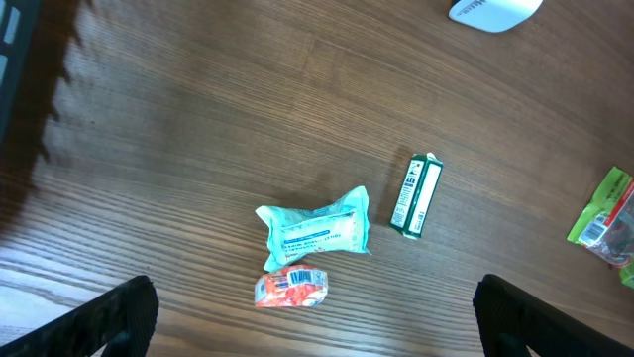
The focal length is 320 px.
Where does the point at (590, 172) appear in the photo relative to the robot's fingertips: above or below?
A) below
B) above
B)
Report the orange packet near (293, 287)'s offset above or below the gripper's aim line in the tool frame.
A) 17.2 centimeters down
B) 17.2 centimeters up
A)
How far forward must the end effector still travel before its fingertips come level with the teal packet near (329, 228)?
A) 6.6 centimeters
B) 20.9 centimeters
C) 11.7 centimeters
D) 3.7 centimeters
B)
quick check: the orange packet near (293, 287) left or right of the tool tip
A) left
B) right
A)
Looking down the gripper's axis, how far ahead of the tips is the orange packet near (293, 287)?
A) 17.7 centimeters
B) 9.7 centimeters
A)
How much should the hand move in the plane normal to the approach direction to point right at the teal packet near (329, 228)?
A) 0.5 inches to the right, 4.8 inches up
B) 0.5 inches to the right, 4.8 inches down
B)
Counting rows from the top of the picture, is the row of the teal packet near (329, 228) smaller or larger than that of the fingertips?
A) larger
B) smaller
B)
